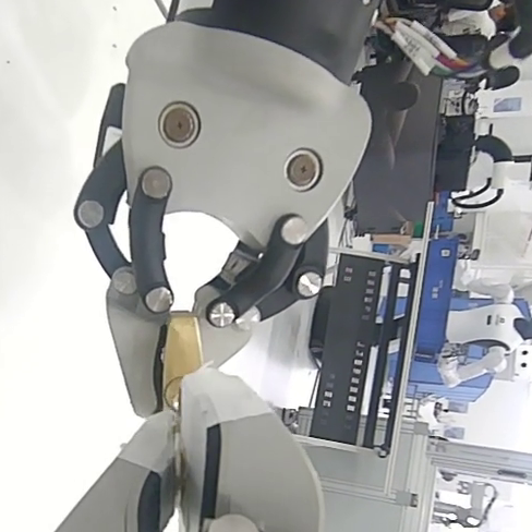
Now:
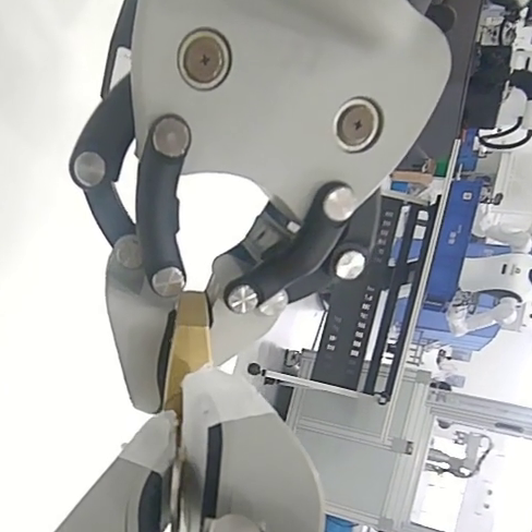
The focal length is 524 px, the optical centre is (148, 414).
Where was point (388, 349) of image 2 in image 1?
[384, 404]
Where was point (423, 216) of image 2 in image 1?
[405, 274]
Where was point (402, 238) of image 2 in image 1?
[387, 296]
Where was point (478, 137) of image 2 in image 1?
[450, 199]
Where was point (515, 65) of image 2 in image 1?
[479, 132]
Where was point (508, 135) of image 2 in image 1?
[479, 195]
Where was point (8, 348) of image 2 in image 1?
[19, 395]
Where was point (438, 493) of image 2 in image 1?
out of view
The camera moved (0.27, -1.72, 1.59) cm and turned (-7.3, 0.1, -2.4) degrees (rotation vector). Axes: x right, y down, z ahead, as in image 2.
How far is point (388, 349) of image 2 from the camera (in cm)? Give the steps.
Same point in image 1: (384, 404)
Lens distortion: small
Corrected for the turn = (384, 404) rotated by (7.3, -0.1, 2.4) degrees = (387, 347)
Shift in y = 347 − 349 = -2 px, too small to triangulate
Depth by eye ≈ 280.4 cm
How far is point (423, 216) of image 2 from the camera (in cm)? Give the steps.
Same point in image 1: (405, 274)
Lens distortion: small
Corrected for the turn = (405, 274) rotated by (7.3, -0.1, 2.4) degrees = (422, 211)
Shift in y = 211 − 216 = -5 px, too small to triangulate
Depth by eye ≈ 274.2 cm
